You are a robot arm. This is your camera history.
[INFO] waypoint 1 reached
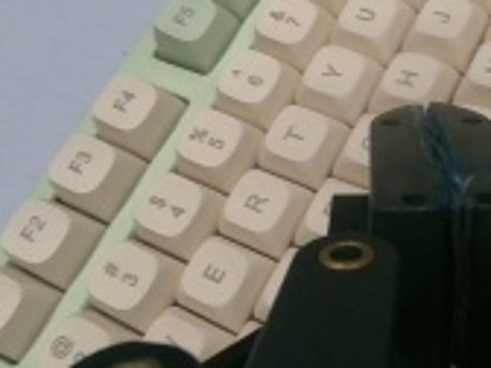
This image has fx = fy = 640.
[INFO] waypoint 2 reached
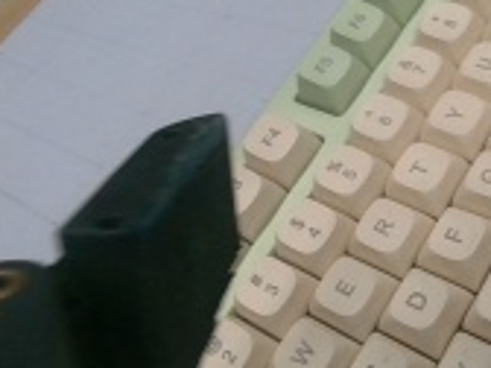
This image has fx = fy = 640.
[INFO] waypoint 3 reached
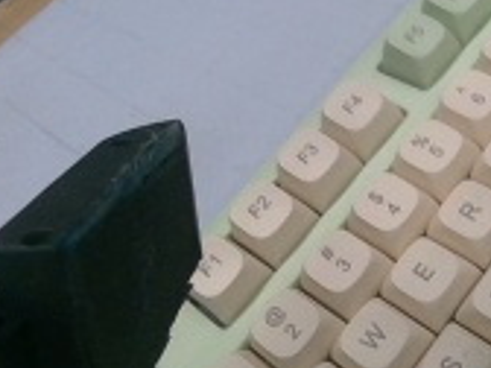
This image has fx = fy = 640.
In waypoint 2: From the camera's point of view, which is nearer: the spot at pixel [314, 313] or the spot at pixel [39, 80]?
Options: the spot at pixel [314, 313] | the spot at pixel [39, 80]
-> the spot at pixel [314, 313]
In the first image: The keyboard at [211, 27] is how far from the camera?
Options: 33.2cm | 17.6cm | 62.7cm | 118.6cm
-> 17.6cm
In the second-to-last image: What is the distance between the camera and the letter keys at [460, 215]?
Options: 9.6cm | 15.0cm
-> 15.0cm
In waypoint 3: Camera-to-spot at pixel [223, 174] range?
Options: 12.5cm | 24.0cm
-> 24.0cm
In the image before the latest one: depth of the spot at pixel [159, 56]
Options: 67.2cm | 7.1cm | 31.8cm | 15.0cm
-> 31.8cm
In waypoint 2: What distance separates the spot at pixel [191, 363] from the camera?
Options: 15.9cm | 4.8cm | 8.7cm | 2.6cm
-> 8.7cm
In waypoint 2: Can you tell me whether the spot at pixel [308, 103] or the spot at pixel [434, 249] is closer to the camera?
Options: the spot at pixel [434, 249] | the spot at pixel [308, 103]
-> the spot at pixel [434, 249]
